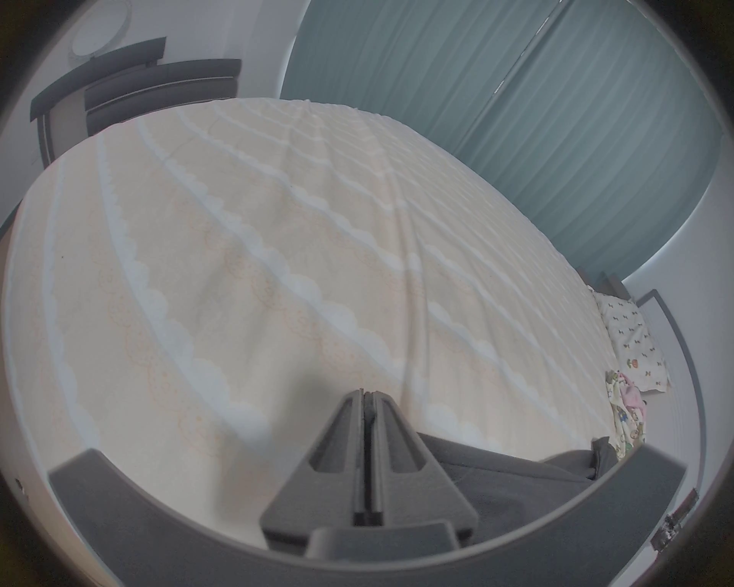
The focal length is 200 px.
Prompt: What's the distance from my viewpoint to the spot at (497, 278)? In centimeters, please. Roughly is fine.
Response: 25 cm

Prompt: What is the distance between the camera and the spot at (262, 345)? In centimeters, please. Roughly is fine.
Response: 10 cm

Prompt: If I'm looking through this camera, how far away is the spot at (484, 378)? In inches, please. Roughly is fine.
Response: 6 in

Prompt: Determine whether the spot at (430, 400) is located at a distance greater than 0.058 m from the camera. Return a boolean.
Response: True

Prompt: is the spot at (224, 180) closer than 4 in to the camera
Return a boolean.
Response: False

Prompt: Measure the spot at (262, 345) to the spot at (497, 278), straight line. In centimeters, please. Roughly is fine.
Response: 28 cm

